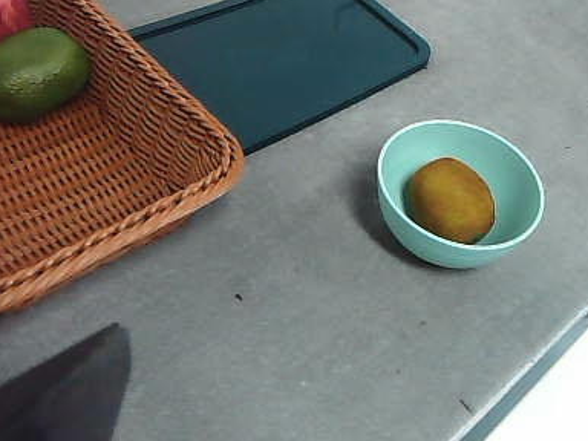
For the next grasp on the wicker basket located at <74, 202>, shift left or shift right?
left
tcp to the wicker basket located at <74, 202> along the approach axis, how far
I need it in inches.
12.4 inches
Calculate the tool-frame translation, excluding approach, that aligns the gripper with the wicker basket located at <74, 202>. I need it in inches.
8.1 inches left, then 4.2 inches down
